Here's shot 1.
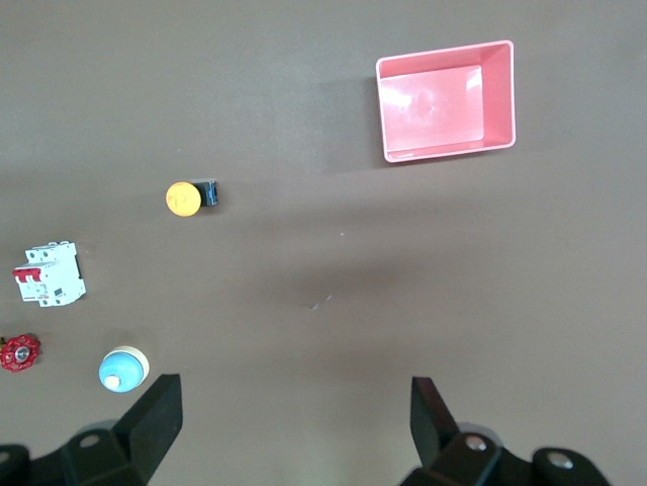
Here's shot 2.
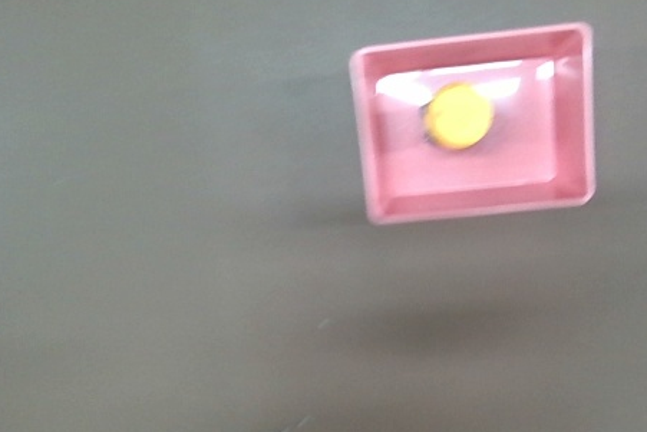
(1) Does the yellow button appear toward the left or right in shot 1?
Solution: Left.
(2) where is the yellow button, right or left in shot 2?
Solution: Right.
